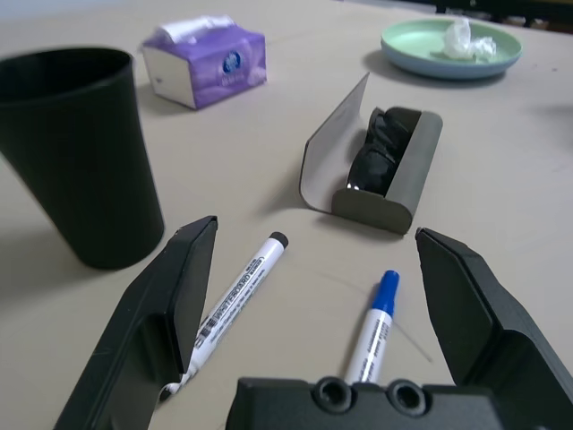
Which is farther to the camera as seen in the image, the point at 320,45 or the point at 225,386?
the point at 320,45

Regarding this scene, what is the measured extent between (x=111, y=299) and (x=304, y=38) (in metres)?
0.598

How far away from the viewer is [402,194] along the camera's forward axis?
250mm

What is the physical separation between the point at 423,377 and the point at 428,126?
0.759 feet

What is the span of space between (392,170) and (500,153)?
13.8 centimetres

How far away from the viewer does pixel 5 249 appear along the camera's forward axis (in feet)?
0.817

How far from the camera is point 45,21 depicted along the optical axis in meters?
0.797

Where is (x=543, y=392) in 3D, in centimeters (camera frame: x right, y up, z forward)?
(5.1, -3.5, 6.9)

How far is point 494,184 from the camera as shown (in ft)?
0.986

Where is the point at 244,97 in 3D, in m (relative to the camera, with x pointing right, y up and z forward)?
(-0.052, 0.152, 0.444)

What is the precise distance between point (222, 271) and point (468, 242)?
0.173 m

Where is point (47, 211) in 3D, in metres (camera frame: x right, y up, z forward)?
(-0.137, 0.003, 0.200)

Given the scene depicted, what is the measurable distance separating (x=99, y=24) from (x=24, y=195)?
2.125ft

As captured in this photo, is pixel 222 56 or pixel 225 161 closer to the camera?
pixel 225 161

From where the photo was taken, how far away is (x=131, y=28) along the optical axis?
2.394 ft

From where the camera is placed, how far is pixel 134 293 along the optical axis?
8.3 cm

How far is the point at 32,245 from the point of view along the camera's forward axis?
9.89 inches

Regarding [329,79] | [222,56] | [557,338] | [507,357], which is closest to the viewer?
[507,357]

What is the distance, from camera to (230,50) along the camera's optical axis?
0.409 metres

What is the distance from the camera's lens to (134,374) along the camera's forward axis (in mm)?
72

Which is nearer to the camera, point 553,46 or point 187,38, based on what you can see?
point 187,38

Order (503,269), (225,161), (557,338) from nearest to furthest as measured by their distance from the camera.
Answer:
(557,338) < (503,269) < (225,161)

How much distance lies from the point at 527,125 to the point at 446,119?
8.4 centimetres
